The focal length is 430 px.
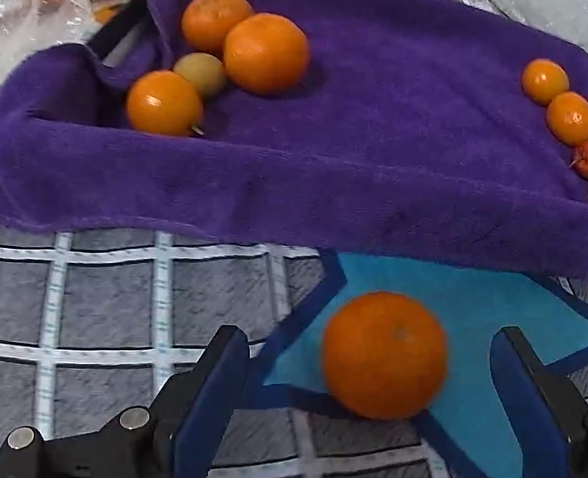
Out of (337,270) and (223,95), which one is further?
(223,95)

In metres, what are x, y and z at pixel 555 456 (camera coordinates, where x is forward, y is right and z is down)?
(0.061, 0.047, 0.042)

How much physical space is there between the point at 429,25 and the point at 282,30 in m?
0.141

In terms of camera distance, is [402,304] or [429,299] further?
[429,299]

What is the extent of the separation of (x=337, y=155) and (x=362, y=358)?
102 millimetres

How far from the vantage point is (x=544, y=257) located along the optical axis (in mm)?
154

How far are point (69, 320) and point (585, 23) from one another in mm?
492

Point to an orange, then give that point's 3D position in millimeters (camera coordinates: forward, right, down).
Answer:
(385, 355), at (111, 24, 32)

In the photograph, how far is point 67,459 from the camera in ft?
0.221

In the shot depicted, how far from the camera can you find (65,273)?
141mm

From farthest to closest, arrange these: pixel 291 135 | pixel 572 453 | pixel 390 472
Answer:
pixel 291 135 > pixel 390 472 > pixel 572 453

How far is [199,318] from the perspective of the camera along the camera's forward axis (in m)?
0.139

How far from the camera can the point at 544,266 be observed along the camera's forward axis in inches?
6.25

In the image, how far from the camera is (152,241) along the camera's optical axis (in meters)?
0.153

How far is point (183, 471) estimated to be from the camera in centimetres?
6.9

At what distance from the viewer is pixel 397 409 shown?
11.2 centimetres

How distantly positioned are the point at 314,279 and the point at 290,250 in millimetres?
14

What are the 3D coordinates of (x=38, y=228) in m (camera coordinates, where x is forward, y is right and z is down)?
(0.146, -0.102, -0.003)
